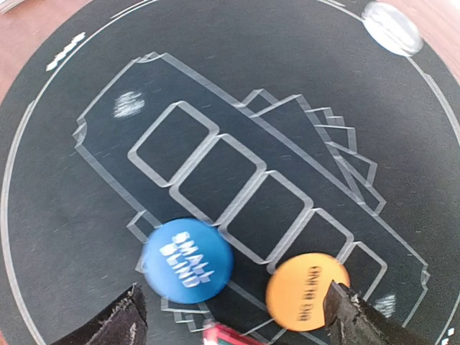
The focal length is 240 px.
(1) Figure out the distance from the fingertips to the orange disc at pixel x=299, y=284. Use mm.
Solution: 51
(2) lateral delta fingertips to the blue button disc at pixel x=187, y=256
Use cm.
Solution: left: 2.7
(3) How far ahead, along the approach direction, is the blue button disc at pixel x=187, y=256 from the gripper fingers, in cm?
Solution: 3.5
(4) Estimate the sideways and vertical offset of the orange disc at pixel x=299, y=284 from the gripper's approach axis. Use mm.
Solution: right: 36, down: 23
